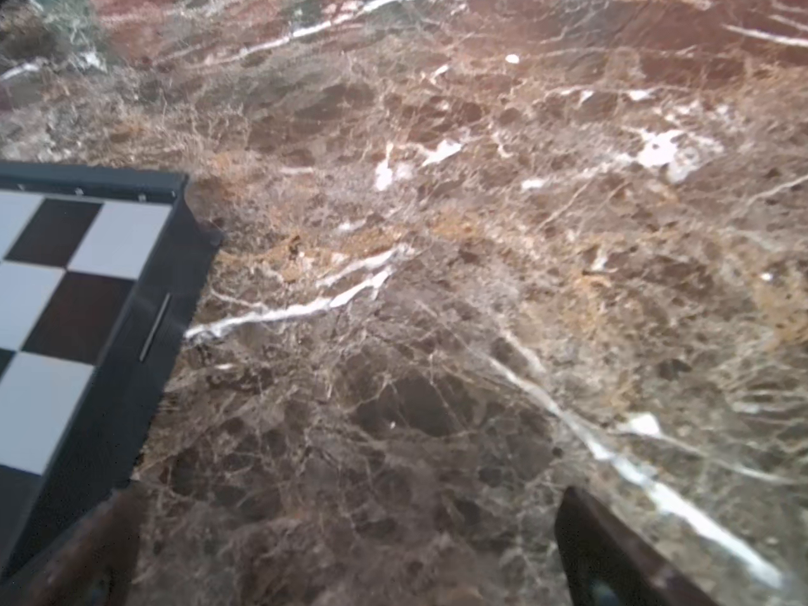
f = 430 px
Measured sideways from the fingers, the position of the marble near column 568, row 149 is 10.3 cm right.
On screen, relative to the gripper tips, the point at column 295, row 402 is higher.
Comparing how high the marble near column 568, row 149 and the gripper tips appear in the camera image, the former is higher.
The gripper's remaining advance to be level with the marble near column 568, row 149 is 12.8 cm.
